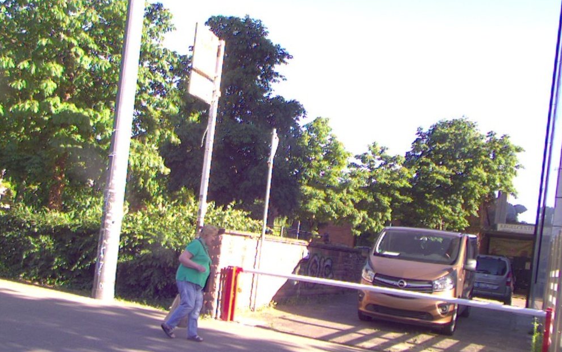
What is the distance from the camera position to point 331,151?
35.6m

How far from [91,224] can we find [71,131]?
2.57 meters

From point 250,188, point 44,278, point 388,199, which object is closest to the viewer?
point 44,278

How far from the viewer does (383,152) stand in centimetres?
3670

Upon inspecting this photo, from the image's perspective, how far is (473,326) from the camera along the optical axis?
40.2 ft

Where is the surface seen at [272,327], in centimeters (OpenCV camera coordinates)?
(-15, 256, 968)

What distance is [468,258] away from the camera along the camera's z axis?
12.1 meters

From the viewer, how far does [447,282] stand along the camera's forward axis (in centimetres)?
1065

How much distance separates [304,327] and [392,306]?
5.58 ft

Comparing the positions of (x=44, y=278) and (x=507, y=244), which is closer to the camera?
(x=44, y=278)

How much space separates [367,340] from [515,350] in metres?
2.74

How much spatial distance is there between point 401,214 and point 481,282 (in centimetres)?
1413

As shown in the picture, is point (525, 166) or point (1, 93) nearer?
point (1, 93)

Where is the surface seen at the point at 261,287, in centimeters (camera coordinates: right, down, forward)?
(-39, 220, 1136)

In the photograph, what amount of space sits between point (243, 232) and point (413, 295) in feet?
11.2

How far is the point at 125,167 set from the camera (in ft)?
35.5

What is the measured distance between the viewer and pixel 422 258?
1120cm

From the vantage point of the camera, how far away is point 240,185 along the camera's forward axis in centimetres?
2267

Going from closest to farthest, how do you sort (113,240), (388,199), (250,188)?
(113,240)
(250,188)
(388,199)

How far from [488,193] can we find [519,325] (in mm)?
27457

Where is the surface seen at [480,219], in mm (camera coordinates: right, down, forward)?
(13418, 2902, 39415)

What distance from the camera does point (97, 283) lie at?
10442 millimetres

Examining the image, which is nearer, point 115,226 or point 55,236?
point 115,226
